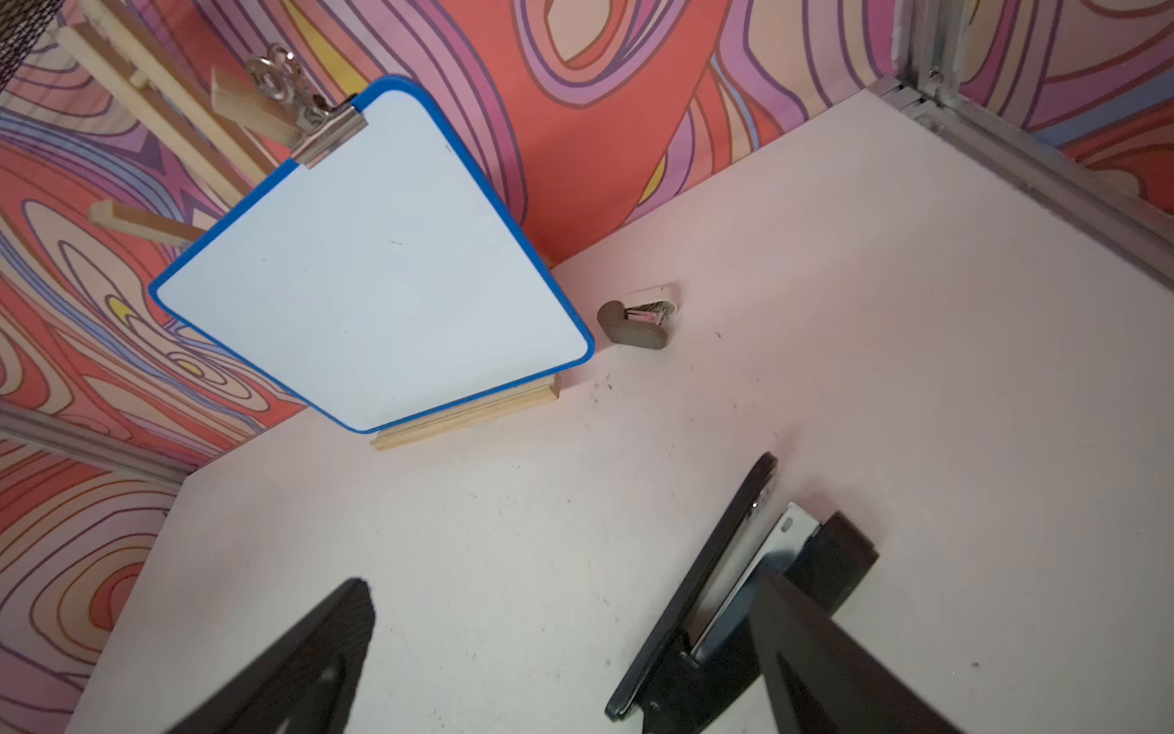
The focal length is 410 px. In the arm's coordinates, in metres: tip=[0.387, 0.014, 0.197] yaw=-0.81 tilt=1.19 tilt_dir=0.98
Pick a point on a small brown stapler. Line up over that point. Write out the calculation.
Small brown stapler: pixel (639, 317)
Where the gripper would land: (725, 666)
Error right in the picture: about -0.024 m
Error up in the picture: about 0.244 m
Picture right, in the arm's axes = (cos(yaw), sin(yaw)) = (cos(-0.81), sin(-0.81)) = (0.689, -0.724)
Picture up, in the arm's axes = (-sin(yaw), cos(yaw)) = (0.724, 0.689)
Move = error right * picture right + error up * picture up = -0.024 * (0.689, -0.724) + 0.244 * (0.724, 0.689) = (0.160, 0.185) m
Target = tip + move = (0.387, 0.014) + (0.160, 0.185) = (0.547, 0.199) m
Length of the move = sqrt(0.160^2 + 0.185^2) = 0.245 m
Lined up already (within 0.02 m)? 0.245 >= 0.02, so no
